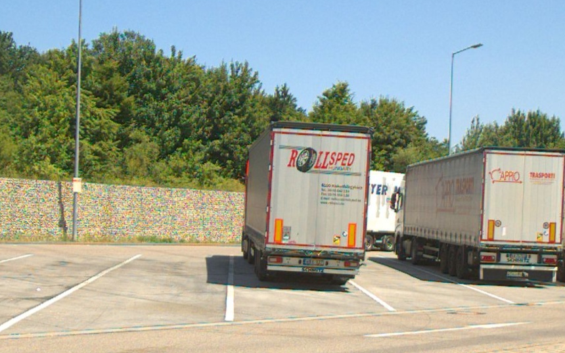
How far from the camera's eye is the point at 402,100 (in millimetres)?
75430

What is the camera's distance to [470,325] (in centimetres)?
1868

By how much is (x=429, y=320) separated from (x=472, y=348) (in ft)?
17.4

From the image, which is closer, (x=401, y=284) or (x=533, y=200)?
(x=401, y=284)

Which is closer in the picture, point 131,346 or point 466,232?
point 131,346

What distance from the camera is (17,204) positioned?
4629 cm

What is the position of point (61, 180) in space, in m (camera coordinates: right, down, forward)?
(-10.34, 0.19, 49.37)

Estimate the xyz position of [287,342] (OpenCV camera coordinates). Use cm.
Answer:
(7, 223, 1486)

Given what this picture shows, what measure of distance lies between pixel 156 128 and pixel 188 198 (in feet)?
15.8

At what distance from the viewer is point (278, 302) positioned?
74.3 ft

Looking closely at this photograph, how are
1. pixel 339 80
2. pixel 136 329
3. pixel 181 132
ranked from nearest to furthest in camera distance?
pixel 136 329, pixel 181 132, pixel 339 80

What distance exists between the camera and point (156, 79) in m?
58.3

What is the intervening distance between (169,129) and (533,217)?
98.3 ft

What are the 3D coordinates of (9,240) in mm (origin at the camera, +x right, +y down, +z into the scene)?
(-11812, 2607, 45473)

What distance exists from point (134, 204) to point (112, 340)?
3677 centimetres

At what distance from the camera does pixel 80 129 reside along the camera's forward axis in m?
52.3

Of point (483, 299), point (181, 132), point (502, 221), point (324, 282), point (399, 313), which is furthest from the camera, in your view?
point (181, 132)

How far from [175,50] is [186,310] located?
41087 millimetres

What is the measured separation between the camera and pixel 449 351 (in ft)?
45.2

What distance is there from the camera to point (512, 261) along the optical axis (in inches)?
1278

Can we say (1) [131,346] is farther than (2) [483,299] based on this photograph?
No

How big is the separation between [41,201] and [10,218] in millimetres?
1818

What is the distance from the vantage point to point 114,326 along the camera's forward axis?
1704 cm
